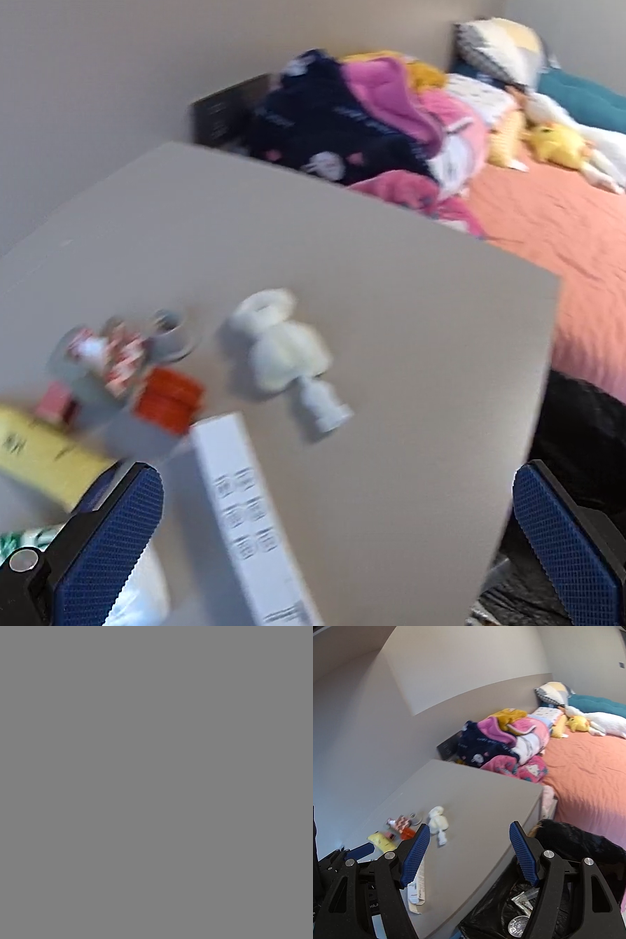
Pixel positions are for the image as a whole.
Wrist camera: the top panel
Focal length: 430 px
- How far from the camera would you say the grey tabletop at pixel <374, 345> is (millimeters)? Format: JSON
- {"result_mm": 303}
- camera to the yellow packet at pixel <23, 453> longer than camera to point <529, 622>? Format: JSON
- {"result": false}
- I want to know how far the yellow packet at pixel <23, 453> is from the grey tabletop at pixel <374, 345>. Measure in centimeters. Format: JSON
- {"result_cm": 24.8}
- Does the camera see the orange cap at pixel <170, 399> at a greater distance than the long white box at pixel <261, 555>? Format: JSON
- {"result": true}
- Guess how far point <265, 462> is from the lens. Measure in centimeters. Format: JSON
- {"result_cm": 24.0}
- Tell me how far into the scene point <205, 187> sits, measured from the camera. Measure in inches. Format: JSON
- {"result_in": 17.3}
